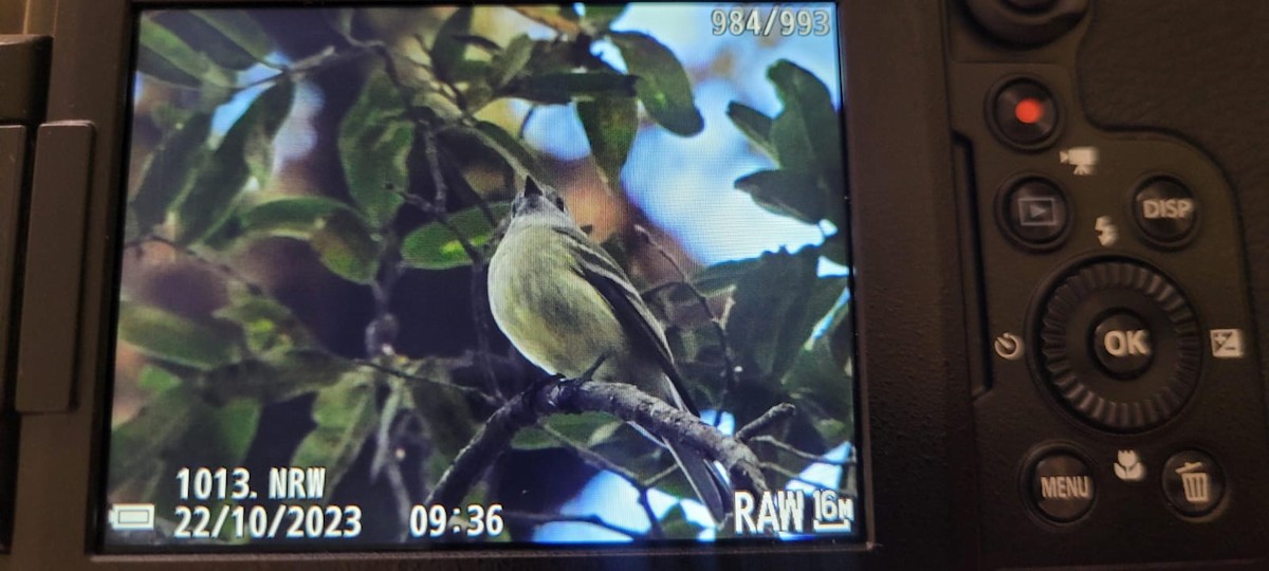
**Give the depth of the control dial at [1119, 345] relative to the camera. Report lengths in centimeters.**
16.8 centimeters.

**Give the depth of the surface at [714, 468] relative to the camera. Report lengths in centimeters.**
16.8 centimeters.

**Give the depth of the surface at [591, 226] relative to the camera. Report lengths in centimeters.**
17.2 centimeters.

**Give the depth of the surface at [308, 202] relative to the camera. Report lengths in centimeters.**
17.2 centimeters.

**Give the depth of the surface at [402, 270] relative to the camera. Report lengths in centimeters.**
17.0 centimeters.

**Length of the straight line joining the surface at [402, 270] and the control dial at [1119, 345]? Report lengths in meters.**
0.098 meters.

